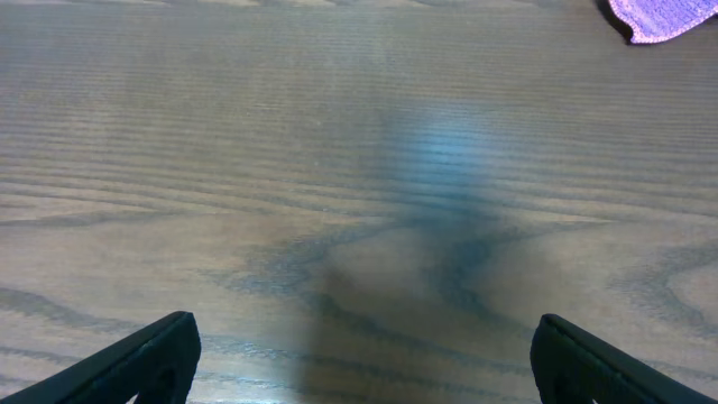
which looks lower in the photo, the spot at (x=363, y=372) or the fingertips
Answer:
the spot at (x=363, y=372)
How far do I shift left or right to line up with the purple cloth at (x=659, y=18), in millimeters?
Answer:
right 219mm
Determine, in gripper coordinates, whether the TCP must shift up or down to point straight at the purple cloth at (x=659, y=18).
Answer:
up
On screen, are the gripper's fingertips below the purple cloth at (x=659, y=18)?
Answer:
yes
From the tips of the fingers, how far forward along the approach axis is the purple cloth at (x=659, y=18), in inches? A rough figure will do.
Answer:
9in
